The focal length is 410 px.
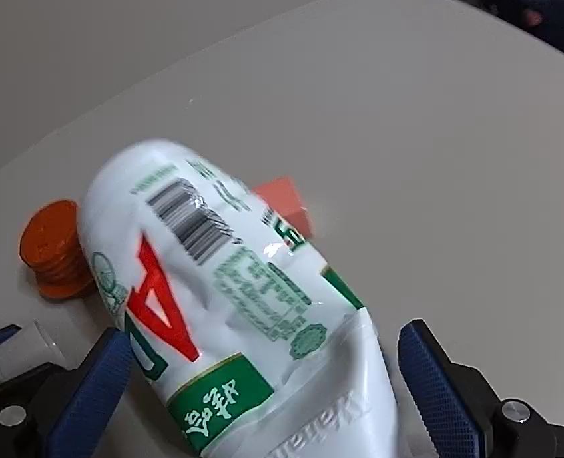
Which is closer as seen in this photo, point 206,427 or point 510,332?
point 206,427

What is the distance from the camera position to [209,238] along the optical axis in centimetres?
11.4

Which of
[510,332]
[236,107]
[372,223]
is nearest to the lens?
[510,332]

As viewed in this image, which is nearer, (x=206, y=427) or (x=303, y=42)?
(x=206, y=427)

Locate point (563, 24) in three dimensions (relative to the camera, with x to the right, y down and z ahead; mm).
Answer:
(255, -181, 268)

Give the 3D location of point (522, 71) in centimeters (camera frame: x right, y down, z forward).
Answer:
(14.0, -9.0, 19.5)

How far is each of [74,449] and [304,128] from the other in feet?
0.578

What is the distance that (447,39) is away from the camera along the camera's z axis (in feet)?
0.746

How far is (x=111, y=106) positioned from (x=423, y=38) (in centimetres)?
22.5

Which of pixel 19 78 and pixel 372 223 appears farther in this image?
pixel 19 78

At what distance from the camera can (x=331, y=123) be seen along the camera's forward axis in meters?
0.203

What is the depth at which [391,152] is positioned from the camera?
181mm

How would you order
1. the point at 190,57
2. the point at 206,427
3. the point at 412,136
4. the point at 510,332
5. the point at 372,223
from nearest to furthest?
1. the point at 206,427
2. the point at 510,332
3. the point at 372,223
4. the point at 412,136
5. the point at 190,57

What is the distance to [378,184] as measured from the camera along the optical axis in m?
0.172

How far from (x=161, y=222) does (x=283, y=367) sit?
2.07 inches

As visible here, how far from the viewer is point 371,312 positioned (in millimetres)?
139

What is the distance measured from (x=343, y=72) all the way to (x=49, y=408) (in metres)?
0.220

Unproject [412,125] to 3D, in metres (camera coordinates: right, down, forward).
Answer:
(0.064, -0.050, 0.189)

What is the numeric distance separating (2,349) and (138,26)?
232 millimetres

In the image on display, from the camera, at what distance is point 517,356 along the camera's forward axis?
0.115 metres

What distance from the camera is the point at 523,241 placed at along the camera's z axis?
0.453 feet

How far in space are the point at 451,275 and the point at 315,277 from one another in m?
0.059

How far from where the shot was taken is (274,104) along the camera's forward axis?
22.4 cm
